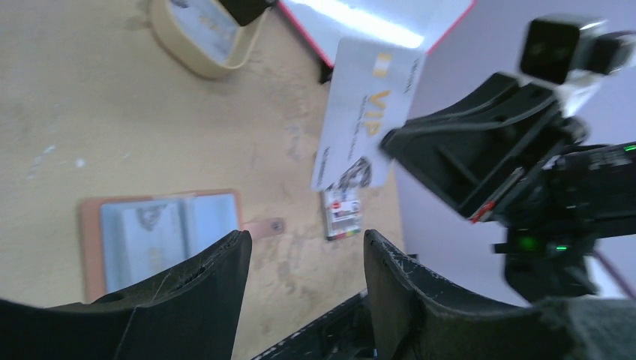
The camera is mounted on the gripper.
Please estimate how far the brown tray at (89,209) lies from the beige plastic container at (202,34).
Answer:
225 mm
